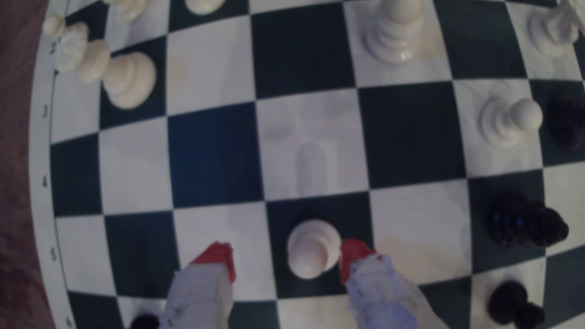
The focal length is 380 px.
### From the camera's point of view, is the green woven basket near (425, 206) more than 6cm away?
I don't see any green woven basket in this image.

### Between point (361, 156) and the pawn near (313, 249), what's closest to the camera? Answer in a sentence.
The nearer one is the pawn near (313, 249).

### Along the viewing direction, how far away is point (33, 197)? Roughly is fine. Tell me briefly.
14cm, roughly.

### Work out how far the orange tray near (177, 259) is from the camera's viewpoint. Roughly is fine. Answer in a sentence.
I don't see an orange tray.

